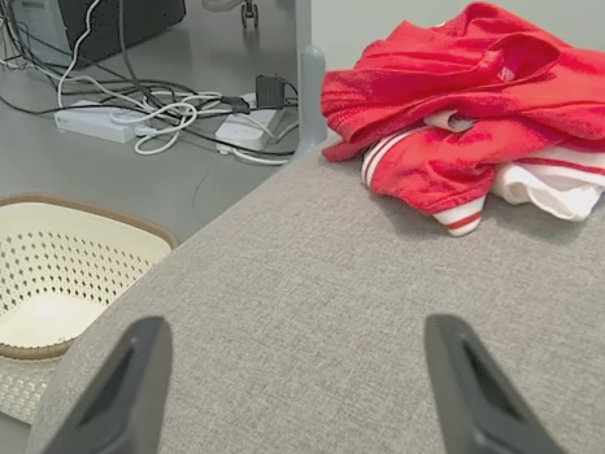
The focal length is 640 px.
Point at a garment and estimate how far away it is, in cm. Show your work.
Pixel: (484, 109)
Edges: (458, 234), (535, 26)
Apparent span = √((535 − 458)² + (234 − 26)²) = 222 px
Physical span ≈ 11.1 cm
Distance = focal length × physical span ÷ apparent span = 640 × 11.1 ÷ 222 = 32.0 cm
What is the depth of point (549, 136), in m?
0.30
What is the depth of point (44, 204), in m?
0.78
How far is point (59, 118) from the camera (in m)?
1.29
